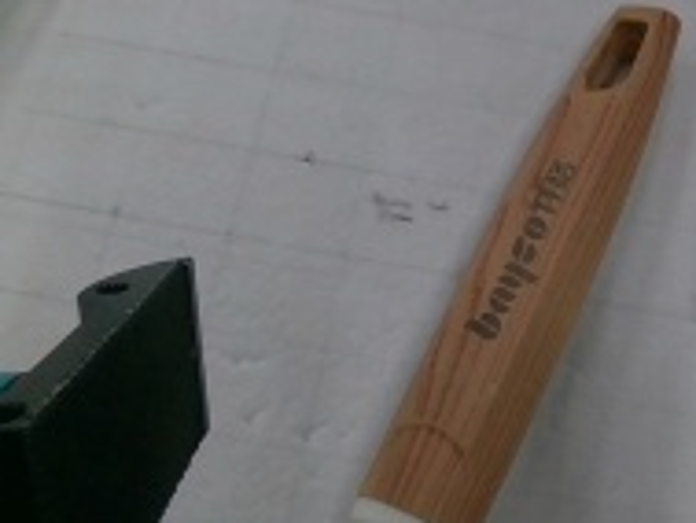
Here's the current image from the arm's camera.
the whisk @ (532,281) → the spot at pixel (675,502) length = 2 inches
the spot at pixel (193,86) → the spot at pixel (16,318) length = 2 inches
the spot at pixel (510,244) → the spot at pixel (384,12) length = 3 inches
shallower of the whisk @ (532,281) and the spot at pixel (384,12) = the whisk @ (532,281)
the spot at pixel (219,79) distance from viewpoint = 7 inches
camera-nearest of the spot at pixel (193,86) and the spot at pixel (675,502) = the spot at pixel (675,502)
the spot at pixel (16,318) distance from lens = 6 inches
